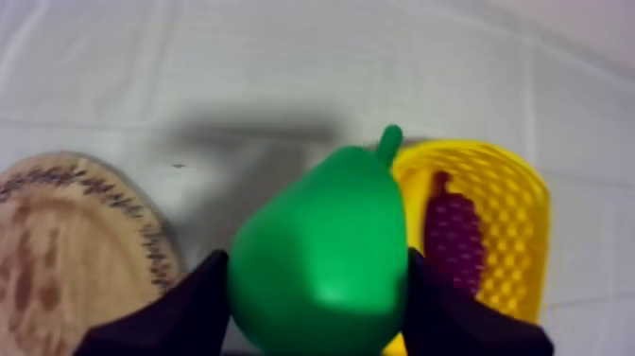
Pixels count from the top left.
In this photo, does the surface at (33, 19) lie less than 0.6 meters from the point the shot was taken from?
Yes
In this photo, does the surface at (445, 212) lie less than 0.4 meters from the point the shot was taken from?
Yes
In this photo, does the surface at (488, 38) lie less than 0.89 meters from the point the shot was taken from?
Yes
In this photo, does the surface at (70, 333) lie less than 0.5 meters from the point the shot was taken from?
Yes
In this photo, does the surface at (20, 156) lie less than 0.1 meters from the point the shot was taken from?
No
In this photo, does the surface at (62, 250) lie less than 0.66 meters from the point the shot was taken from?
Yes
